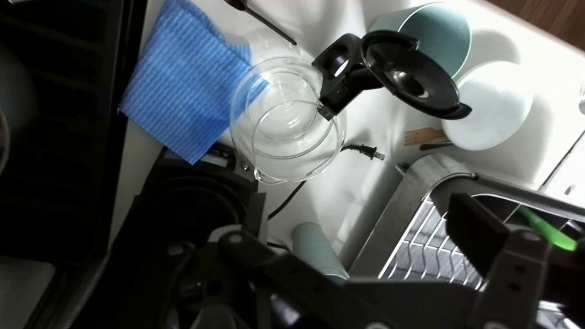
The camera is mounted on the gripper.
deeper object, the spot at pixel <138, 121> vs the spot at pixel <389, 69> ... the spot at pixel <138, 121>
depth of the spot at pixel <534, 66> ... 520 mm
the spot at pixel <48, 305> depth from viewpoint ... 415 mm
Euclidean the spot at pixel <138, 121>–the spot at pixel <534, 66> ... 592 mm
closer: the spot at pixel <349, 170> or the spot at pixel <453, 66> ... the spot at pixel <453, 66>
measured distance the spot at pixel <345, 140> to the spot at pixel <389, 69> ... 260 mm
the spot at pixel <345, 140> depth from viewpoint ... 532 mm
